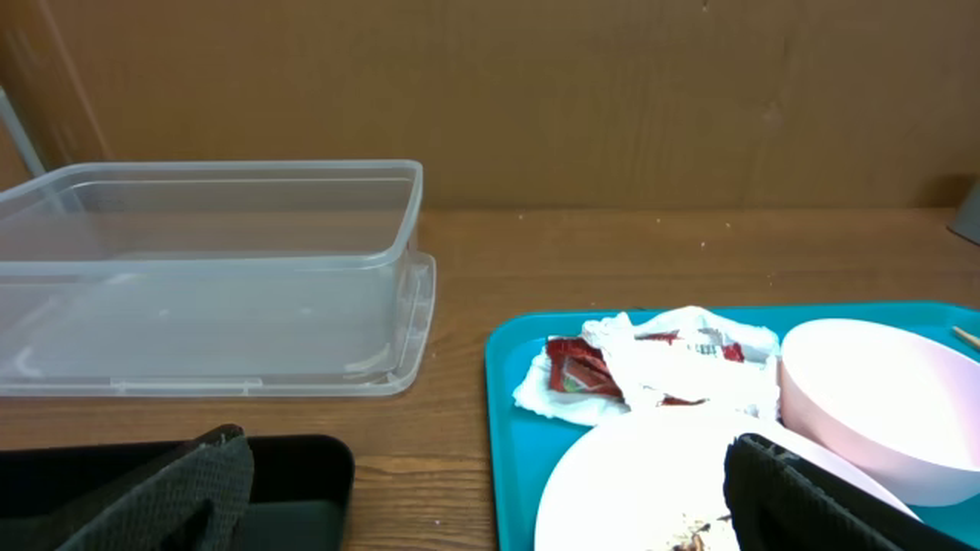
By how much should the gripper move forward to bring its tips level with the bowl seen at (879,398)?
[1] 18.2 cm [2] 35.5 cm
1
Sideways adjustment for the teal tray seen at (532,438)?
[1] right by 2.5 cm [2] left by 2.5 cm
1
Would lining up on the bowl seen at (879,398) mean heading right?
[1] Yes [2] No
1
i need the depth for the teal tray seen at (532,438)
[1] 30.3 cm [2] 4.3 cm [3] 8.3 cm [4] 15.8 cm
1
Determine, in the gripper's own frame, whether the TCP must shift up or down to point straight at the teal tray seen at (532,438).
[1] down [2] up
1
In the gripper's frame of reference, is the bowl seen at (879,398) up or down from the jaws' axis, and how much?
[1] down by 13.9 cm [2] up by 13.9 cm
1
